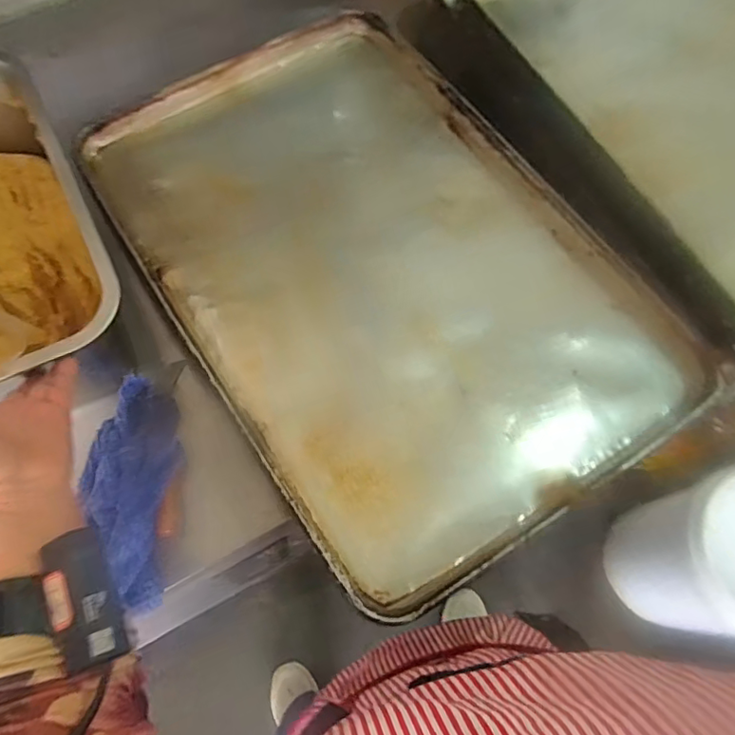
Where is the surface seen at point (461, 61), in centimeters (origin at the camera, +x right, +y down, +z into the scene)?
(10.8, -38.2, 74.6)

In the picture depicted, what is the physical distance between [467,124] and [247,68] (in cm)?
27.0

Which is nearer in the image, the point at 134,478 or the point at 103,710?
the point at 103,710

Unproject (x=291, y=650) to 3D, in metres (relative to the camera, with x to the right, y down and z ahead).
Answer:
(-0.166, 0.591, 1.115)

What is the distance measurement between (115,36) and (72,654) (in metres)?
0.800

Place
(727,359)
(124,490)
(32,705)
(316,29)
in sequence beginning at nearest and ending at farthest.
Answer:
(32,705), (124,490), (727,359), (316,29)

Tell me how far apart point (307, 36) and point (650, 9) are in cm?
40.7

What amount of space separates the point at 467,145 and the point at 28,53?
1.891 ft

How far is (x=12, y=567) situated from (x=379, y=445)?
312mm

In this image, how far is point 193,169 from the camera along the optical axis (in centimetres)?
60.2

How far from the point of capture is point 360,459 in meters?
0.510

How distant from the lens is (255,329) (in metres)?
0.543

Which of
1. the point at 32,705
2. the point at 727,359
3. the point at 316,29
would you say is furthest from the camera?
the point at 316,29

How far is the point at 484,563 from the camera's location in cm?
46.7

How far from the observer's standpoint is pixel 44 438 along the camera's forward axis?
0.343 m

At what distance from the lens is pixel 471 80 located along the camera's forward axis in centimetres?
74.6

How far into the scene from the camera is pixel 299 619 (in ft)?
3.696

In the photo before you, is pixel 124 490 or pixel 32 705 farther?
pixel 124 490

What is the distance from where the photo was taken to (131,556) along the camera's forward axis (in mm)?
469

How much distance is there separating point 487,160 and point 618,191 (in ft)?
0.445

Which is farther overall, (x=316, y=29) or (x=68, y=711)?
(x=316, y=29)

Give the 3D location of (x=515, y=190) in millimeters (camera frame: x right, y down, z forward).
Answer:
(150, -187, 637)

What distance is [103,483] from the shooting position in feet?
1.558
